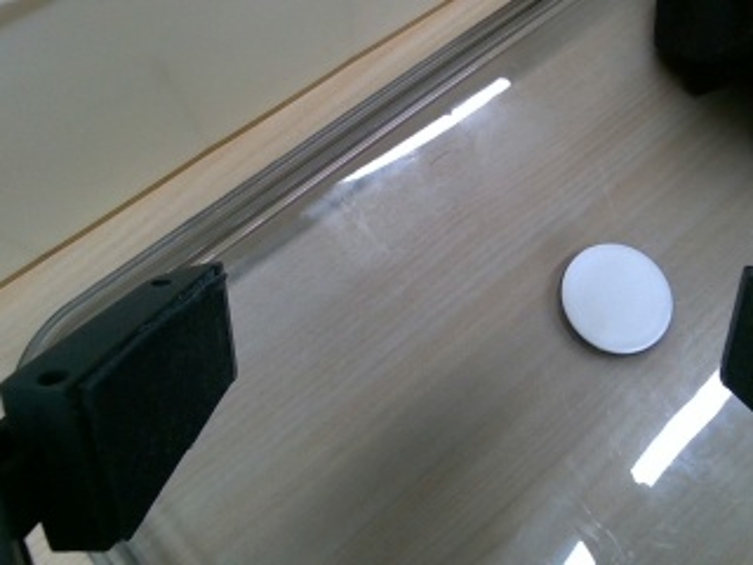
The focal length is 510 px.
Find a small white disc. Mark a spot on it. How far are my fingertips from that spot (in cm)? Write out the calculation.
Where the fingertips would meet: at (487, 291), depth ~ 11.2 cm
Small white disc: at (620, 297), depth ~ 15.8 cm
Ahead = object depth - fingertip depth = 15.8 - 11.2 = 4.6 cm
Right of the fingertips ~ 4.5 cm
Down from the fingertips ~ 0.3 cm
Straight-line distance = sqrt(ahead**2 + right**2 + down**2) = sqrt(4.6**2 + 4.5**2 + 0.3**2) = 6.4 cm
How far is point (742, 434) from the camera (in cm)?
15.4
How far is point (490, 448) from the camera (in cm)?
14.8
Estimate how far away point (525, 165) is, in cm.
17.6
